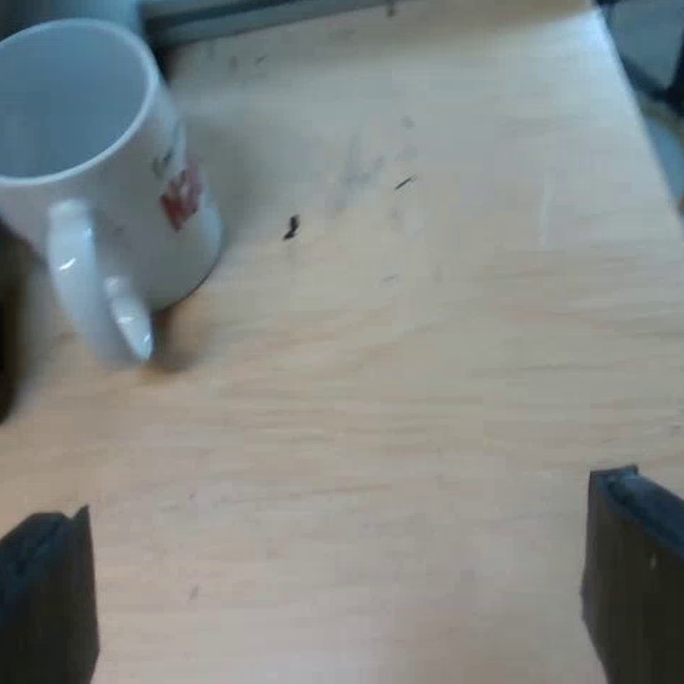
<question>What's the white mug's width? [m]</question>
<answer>It's about 0.074 m across.</answer>
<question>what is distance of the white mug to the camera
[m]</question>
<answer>0.298 m.</answer>
